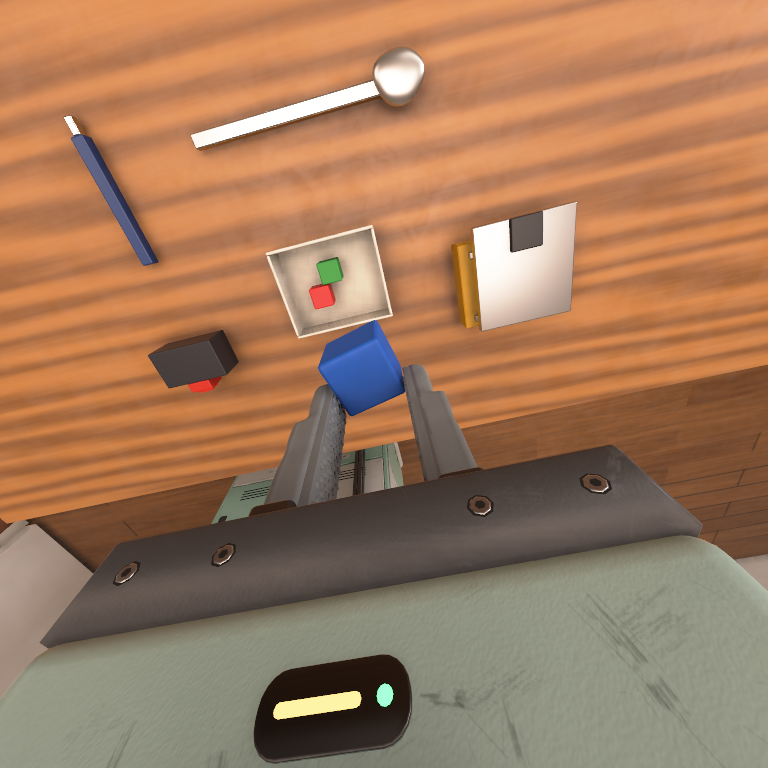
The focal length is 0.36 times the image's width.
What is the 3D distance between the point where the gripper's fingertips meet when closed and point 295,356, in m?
0.406

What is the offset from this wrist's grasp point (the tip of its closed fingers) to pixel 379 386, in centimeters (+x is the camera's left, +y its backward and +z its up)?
(-0.3, 1.5, 0.3)

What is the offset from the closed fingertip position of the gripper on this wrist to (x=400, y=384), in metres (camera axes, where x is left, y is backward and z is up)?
(-0.013, 0.015, 0.004)

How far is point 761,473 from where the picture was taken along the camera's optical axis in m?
1.815

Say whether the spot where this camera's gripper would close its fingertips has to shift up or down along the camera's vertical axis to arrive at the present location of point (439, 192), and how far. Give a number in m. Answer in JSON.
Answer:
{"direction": "up", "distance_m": 0.268}

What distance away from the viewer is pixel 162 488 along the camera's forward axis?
656 mm

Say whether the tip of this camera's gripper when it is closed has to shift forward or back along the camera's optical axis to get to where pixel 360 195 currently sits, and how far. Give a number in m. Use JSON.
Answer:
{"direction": "forward", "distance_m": 0.269}

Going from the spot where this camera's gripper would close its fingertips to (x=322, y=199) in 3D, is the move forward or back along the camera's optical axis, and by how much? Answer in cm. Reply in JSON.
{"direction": "forward", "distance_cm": 26.9}

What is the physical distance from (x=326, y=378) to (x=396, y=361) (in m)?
0.038

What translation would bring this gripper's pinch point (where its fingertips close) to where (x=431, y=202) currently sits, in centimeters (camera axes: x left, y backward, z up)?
(-7.2, -27.6, 25.7)

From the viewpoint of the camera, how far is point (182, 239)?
0.438 metres

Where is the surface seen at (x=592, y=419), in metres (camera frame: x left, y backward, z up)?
(-1.076, -1.583, -0.183)

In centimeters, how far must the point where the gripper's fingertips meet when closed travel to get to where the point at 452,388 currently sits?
43.7

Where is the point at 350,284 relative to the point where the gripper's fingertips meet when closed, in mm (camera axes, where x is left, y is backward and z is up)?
(46, -317, 156)

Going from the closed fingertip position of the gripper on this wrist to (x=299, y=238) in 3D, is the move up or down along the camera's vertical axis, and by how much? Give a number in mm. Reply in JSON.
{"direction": "up", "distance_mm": 214}

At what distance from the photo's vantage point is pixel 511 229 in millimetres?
381

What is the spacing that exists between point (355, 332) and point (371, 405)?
0.120ft

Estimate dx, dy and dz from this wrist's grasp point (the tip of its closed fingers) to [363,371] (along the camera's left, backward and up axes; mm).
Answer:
(4, 19, 9)

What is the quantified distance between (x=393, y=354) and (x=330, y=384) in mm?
37

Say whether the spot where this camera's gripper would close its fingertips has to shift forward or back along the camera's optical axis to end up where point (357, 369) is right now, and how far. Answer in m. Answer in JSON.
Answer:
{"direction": "back", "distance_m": 0.019}
